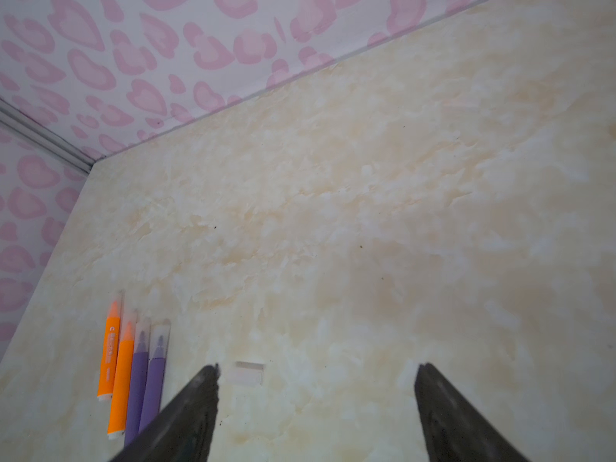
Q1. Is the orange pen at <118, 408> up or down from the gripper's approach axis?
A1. In gripper coordinates, the vertical direction toward the orange pen at <118, 408> is down.

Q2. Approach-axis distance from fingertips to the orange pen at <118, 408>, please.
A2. The remaining forward travel before the fingers are even with the orange pen at <118, 408> is 11.5 centimetres.

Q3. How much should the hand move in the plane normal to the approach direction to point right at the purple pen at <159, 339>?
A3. To center the purple pen at <159, 339> on the tool axis, the gripper moves 19.4 centimetres to the left and 16.6 centimetres down.

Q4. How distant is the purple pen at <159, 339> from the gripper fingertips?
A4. Right now, the purple pen at <159, 339> is 30.5 centimetres from the gripper tips.

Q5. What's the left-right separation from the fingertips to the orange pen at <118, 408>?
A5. The TCP must translate sideways to align with the orange pen at <118, 408>, by 22.6 centimetres to the left.

